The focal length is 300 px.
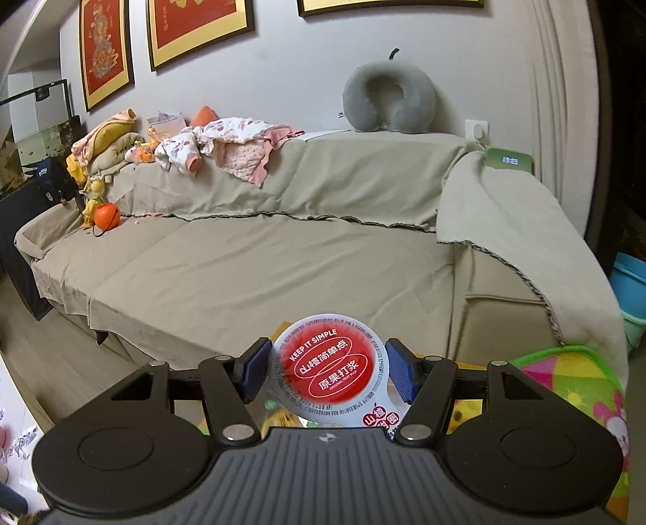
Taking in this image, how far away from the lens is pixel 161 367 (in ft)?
0.262

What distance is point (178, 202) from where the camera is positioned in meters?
1.243

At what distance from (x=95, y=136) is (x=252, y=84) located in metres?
1.018

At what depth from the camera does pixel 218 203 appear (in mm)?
1156

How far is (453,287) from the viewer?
636 millimetres

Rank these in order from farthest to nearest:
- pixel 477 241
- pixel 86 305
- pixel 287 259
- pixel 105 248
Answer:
1. pixel 105 248
2. pixel 86 305
3. pixel 287 259
4. pixel 477 241

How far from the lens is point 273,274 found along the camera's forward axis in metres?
0.732

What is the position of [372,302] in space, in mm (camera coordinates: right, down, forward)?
(93, 63, 614)

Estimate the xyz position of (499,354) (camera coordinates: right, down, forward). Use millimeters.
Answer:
(232, 111, 347)

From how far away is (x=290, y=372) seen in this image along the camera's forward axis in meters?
0.124

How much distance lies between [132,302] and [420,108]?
3.472ft

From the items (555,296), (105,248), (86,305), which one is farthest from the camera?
(105,248)

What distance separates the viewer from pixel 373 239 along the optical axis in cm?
83.1

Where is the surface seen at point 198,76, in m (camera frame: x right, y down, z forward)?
(-0.609, -0.927, 1.116)

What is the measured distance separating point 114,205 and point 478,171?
156.9 centimetres

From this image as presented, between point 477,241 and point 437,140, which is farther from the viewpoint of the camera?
point 437,140

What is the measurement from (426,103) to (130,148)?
5.052ft

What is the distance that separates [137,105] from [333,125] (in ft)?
4.043

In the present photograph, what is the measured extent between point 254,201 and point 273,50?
0.646 meters

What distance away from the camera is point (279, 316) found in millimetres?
612

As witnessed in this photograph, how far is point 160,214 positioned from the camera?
1.320 metres

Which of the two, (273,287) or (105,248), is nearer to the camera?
(273,287)

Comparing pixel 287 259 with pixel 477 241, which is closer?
pixel 477 241
